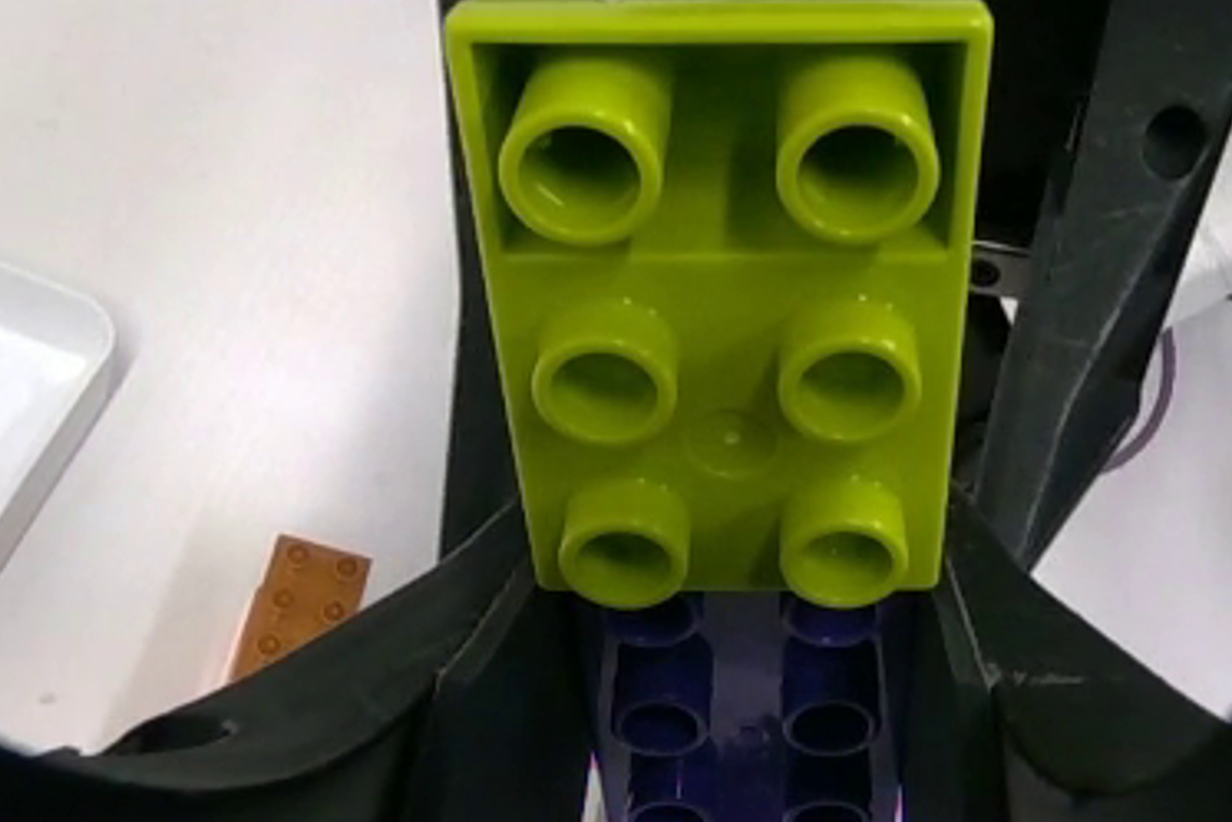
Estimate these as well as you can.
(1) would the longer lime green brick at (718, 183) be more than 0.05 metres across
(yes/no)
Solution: no
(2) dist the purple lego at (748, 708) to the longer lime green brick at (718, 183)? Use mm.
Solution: 55 millimetres
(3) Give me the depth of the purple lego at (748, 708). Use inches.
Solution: 4.7 inches
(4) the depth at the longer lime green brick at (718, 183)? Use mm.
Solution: 86 millimetres
